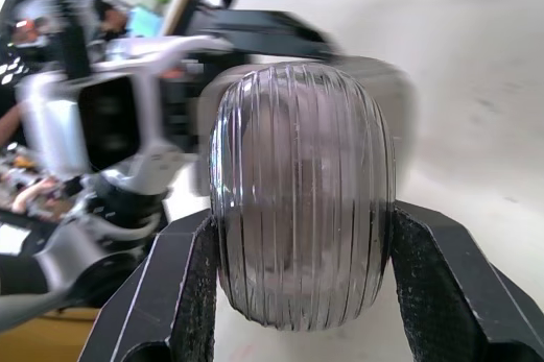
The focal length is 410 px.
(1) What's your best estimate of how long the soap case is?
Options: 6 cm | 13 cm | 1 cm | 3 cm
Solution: 6 cm
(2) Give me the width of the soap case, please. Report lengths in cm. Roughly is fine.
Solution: 4 cm
